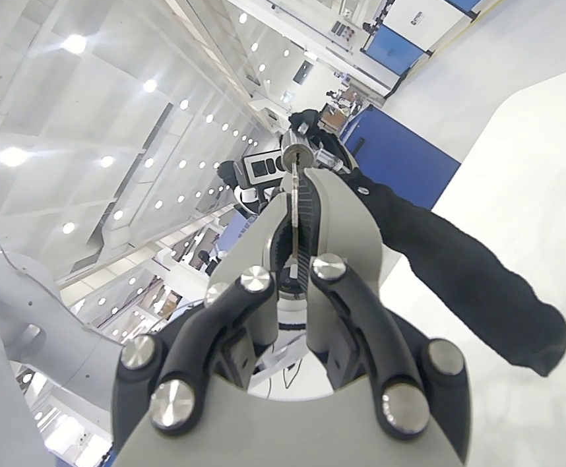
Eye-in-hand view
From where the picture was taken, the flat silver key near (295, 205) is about 0.11 metres away.
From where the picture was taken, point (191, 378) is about 0.07 metres away.
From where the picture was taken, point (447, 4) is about 3.70 metres away.
